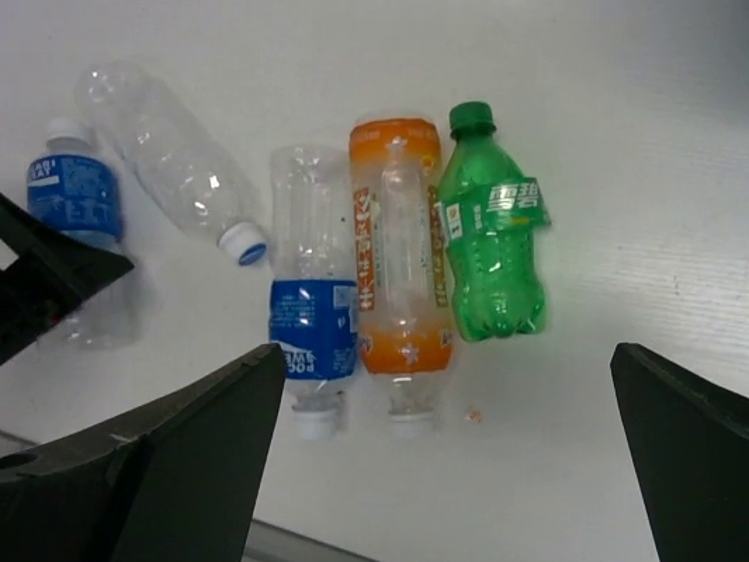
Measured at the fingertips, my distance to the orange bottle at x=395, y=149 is 9.5 inches.
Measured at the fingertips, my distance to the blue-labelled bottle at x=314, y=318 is 9.8 inches.
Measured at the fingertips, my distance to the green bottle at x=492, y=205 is 8.0 inches.
